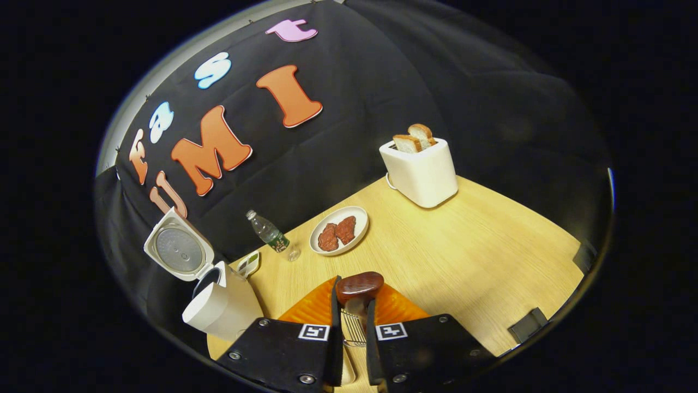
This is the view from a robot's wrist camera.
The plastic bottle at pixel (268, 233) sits 467 millimetres from the camera.
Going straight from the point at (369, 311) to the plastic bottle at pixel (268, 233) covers 456 millimetres.
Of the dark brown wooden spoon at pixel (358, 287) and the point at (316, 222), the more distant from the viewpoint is the point at (316, 222).
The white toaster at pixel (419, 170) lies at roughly 344 millimetres from the camera.
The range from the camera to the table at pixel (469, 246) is 263 millimetres.
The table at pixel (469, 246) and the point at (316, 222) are 545 millimetres apart.
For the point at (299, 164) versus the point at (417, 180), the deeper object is the point at (299, 164).
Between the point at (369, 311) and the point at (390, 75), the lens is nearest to the point at (369, 311).
